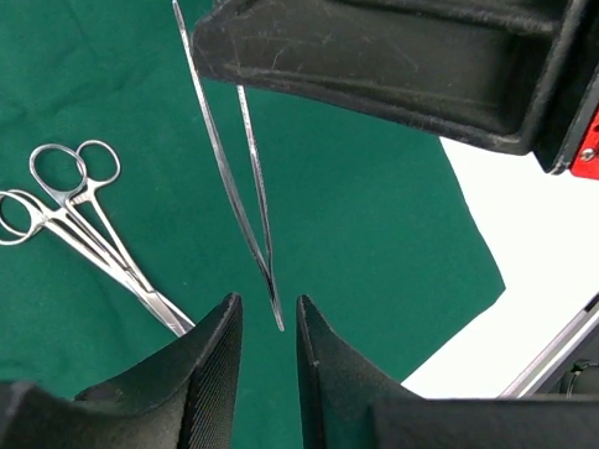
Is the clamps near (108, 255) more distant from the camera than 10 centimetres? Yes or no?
Yes.
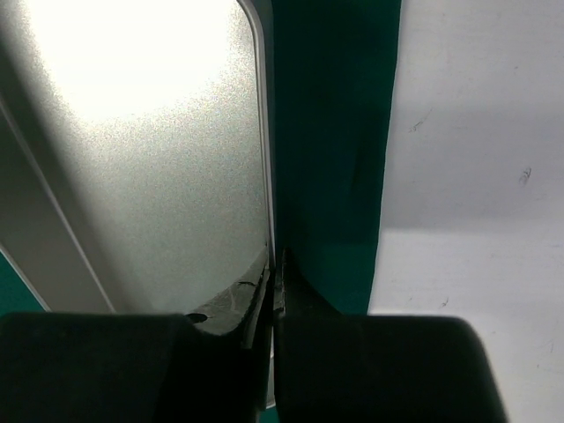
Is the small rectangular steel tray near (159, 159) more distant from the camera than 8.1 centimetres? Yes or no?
Yes.
